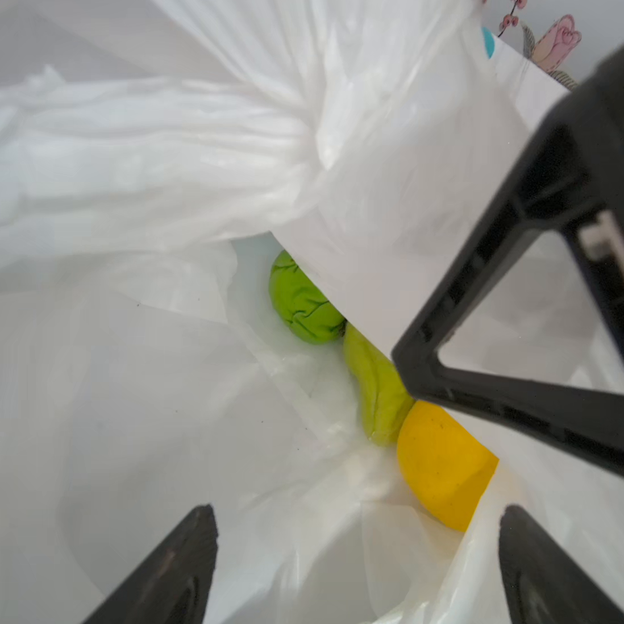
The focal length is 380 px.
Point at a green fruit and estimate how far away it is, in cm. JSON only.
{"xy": [304, 310], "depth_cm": 24.5}
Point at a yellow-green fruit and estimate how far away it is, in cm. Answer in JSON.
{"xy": [384, 397], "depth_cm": 23.9}
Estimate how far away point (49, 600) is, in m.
0.20
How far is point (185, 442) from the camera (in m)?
0.24
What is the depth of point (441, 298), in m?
0.10
